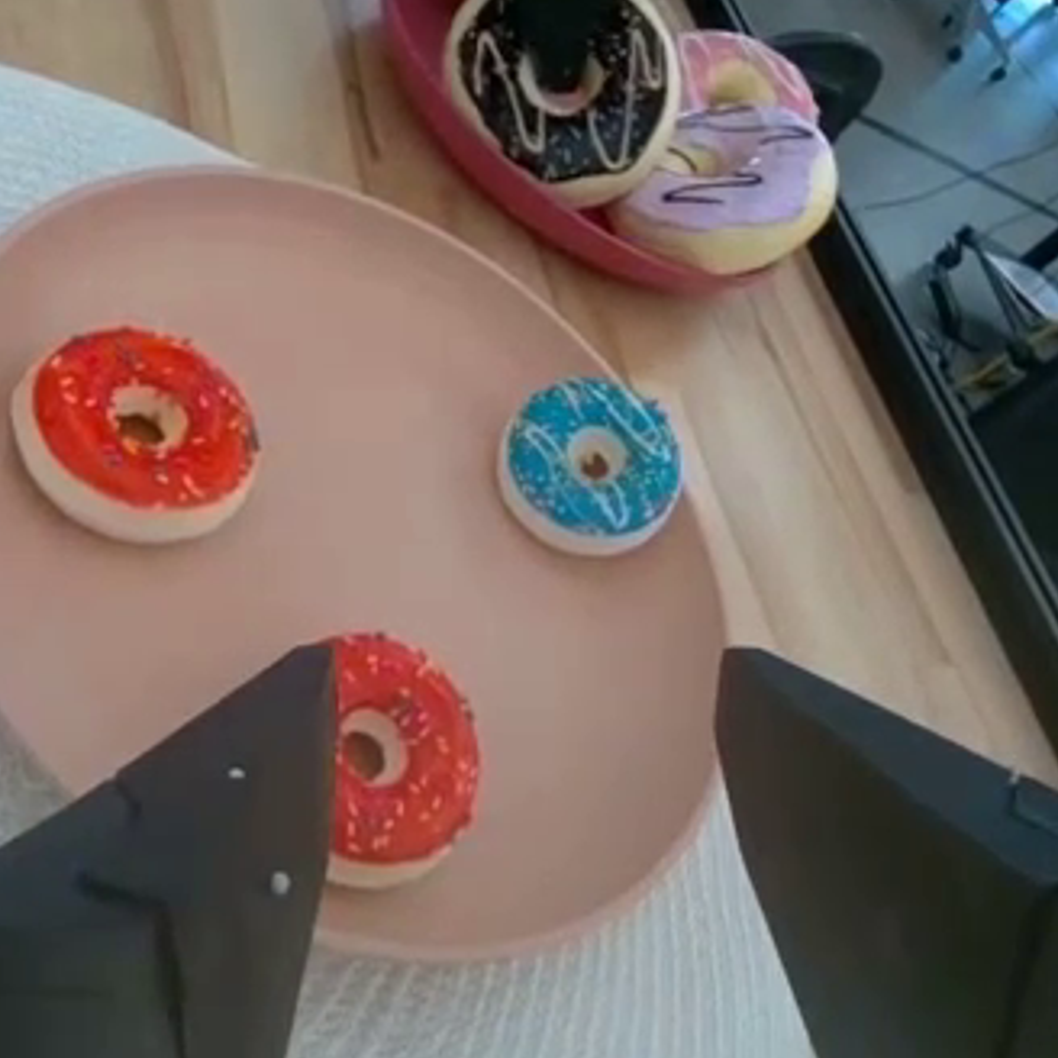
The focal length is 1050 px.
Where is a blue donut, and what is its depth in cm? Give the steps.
Location: (591, 453)
Opposite edges: (504, 458), (678, 458)
Span in the image = 678 − 504 = 174 px
Real span ≈ 4.6 cm
Distance = focal length × real span / span in the image = 1050 × 4.6 / 174 = 27.8 cm
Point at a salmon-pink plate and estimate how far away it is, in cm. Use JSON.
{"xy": [382, 343], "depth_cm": 28.2}
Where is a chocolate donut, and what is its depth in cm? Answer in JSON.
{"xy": [585, 140], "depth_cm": 35.0}
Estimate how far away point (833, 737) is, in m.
0.084
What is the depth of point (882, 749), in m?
0.081
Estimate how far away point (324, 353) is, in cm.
27.1
